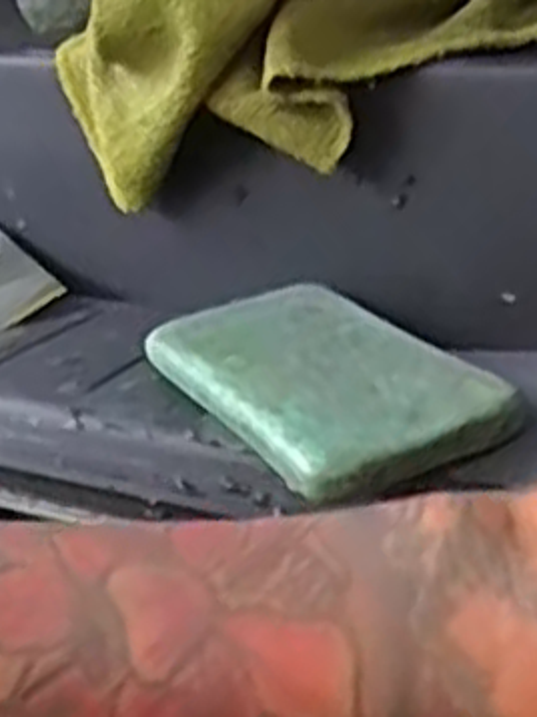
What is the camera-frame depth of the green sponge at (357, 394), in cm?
33.3
